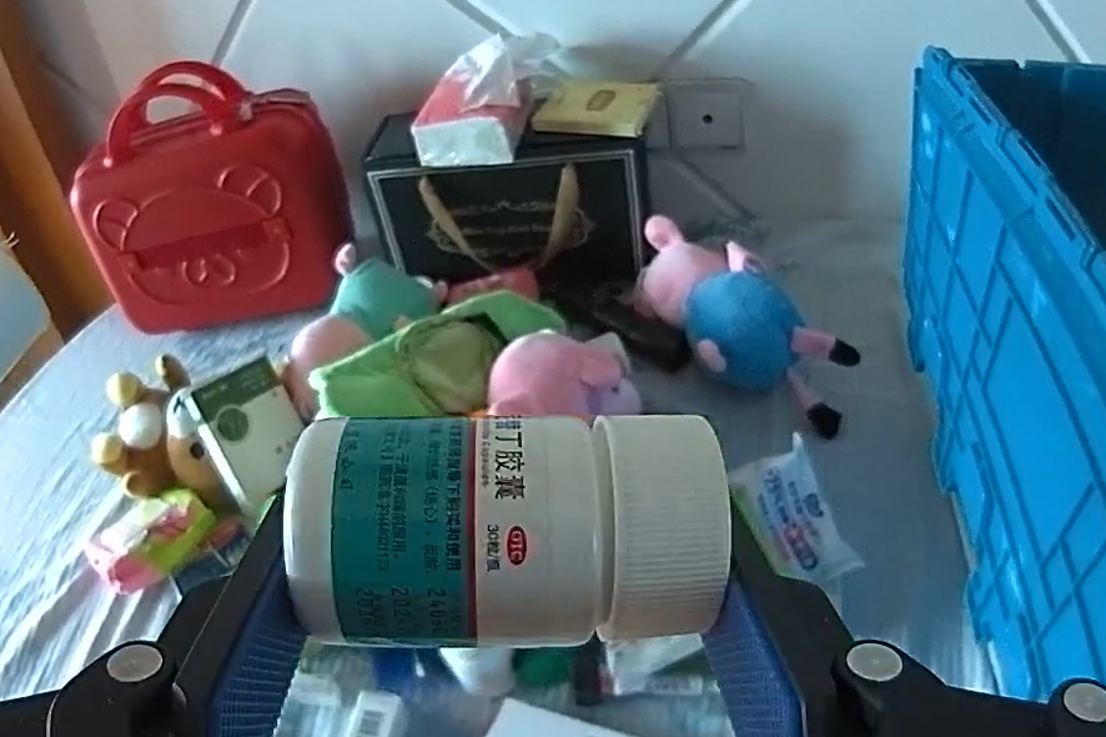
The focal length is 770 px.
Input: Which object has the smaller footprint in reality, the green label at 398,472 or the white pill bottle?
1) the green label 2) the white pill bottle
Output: 1)
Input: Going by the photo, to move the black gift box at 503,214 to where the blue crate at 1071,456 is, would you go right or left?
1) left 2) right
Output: 2)
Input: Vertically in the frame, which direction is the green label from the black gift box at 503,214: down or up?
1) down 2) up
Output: 1)
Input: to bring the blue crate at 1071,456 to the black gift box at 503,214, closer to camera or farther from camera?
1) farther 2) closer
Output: 1)
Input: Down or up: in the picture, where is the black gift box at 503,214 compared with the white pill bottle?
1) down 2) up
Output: 2)
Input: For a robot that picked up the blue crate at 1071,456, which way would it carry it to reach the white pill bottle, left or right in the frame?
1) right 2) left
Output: 2)
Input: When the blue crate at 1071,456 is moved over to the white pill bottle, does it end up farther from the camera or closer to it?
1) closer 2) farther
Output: 1)
